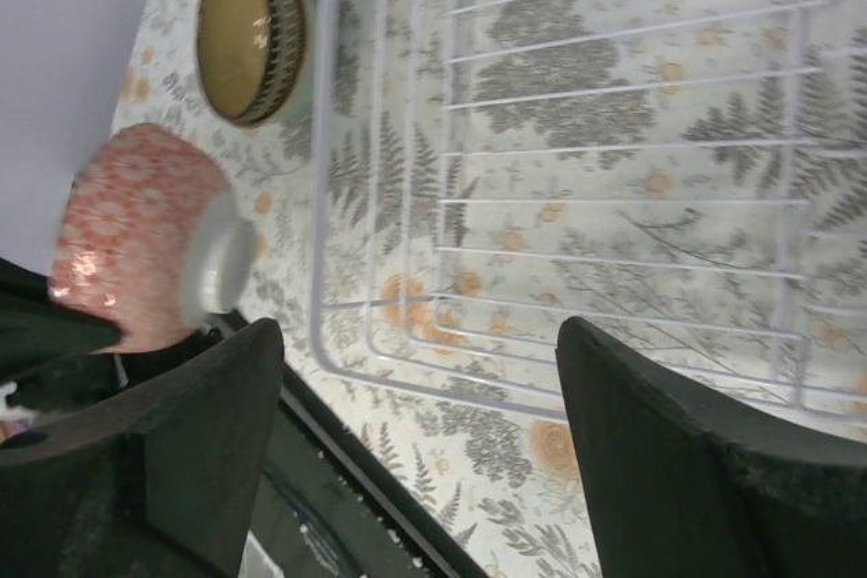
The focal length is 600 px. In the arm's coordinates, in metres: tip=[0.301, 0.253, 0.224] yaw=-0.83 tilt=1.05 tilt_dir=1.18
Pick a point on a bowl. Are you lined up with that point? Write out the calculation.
Bowl: at (256, 3)
Where the gripper would land if lowered vertically: (663, 295)
Gap right in the image ≈ -0.227 m
Gap up in the image ≈ 0.193 m
Image right, in the arm's axes = (cos(yaw), sin(yaw)) = (cos(-0.83), sin(-0.83)) = (0.675, -0.738)
Image up, in the arm's axes = (-sin(yaw), cos(yaw)) = (0.738, 0.675)
Move = gap right × image right + gap up × image up = -0.227 × (0.675, -0.738) + 0.193 × (0.738, 0.675) = (-0.011, 0.298) m
Goal = tip + move = (0.301, 0.253) + (-0.011, 0.298) = (0.290, 0.551) m
Length of the move = √((-0.011)² + 0.298²) = 0.298 m
Lined up (within 0.02 m)? 0.298 ≥ 0.02, so no
